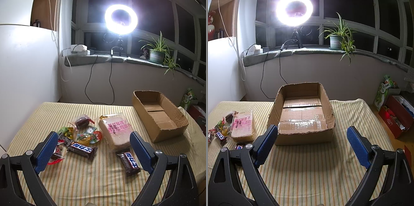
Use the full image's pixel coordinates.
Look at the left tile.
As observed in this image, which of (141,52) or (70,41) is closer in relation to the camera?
(70,41)

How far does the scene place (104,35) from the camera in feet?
3.885

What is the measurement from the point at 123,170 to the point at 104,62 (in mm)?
629

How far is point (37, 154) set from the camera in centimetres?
5.9

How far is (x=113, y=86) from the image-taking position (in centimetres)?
72.5

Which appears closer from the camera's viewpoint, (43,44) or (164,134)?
(164,134)

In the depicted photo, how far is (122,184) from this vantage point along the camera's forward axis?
161 mm

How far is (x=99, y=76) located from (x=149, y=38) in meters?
1.180

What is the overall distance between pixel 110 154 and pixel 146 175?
0.119 metres

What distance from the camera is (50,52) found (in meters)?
0.482

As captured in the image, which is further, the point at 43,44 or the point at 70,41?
the point at 70,41

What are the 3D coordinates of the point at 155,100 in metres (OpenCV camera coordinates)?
(0.293, -0.016, 0.484)

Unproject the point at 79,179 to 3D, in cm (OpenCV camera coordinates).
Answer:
(-5.0, 17.5, 16.6)

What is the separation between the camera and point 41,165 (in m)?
0.056

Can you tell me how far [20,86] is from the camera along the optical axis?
10.99 inches

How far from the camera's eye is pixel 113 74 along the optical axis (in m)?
0.679

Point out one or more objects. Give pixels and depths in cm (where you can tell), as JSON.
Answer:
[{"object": "bagged toast loaf", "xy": [115, 133], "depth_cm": 25.8}, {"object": "striped tablecloth", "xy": [80, 174], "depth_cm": 17.8}, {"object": "white wall", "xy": [8, 71]}, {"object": "empty cardboard box", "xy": [159, 115], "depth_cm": 39.1}, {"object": "ring light", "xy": [121, 19]}]

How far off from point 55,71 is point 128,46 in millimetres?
1130
